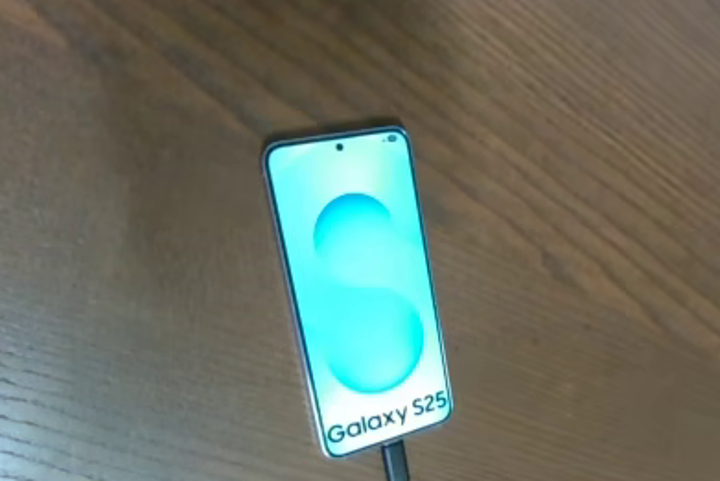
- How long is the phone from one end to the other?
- It's about 143 mm long.
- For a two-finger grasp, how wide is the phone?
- Probably around 68 mm.
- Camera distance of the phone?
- It's about 267 mm away.
